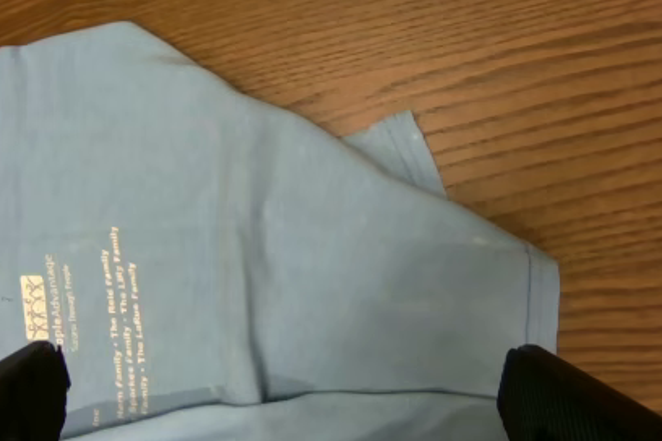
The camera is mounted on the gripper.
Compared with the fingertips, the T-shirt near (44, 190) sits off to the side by one hundred fifty-five millimetres left.
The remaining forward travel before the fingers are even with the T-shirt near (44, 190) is two hundred thirty-one millimetres.
